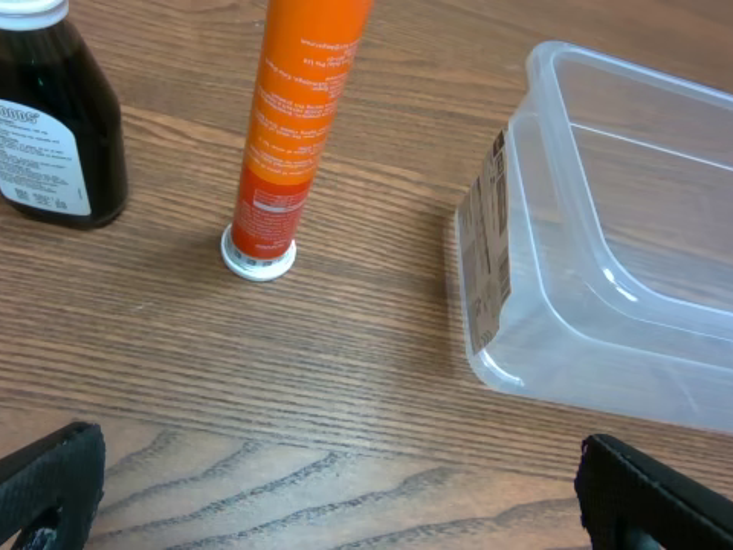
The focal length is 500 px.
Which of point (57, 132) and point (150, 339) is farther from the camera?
point (150, 339)

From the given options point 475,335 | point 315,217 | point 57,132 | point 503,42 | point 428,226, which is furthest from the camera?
point 503,42

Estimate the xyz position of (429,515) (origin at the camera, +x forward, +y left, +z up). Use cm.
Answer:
(19.4, -2.5, -9.4)

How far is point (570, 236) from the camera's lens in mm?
159

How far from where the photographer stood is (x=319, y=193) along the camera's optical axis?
0.864 feet

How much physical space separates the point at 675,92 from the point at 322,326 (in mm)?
189

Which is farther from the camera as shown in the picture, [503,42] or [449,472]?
[503,42]

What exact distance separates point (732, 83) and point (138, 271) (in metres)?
0.585

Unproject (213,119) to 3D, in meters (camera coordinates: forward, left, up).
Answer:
(0.267, 0.084, 0.085)

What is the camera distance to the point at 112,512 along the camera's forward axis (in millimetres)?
160

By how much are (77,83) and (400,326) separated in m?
0.161

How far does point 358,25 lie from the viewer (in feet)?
0.435

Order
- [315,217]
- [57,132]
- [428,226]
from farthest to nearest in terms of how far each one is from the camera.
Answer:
[428,226]
[315,217]
[57,132]

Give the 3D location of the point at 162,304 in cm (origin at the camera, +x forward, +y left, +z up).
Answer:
(20.3, 8.5, -1.2)

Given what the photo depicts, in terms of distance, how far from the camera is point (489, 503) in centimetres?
20.4

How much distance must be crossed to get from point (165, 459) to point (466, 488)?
0.389 ft

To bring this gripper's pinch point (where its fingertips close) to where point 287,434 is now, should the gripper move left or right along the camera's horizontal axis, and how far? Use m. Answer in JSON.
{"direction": "left", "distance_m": 0.025}

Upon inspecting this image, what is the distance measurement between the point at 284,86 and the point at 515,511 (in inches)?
7.27

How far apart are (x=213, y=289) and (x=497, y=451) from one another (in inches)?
5.59

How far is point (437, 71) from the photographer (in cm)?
36.1

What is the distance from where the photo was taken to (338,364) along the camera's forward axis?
8.46 inches

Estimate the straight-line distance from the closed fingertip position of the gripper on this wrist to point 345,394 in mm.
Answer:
115

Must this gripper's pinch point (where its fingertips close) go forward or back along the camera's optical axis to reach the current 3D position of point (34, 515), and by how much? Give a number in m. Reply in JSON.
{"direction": "back", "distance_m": 0.023}

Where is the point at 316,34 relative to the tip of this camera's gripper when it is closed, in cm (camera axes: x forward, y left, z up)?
(3.4, 0.7, 9.7)

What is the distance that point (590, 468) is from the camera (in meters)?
0.094

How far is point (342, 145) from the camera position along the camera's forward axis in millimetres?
288

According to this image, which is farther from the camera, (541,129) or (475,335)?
(475,335)
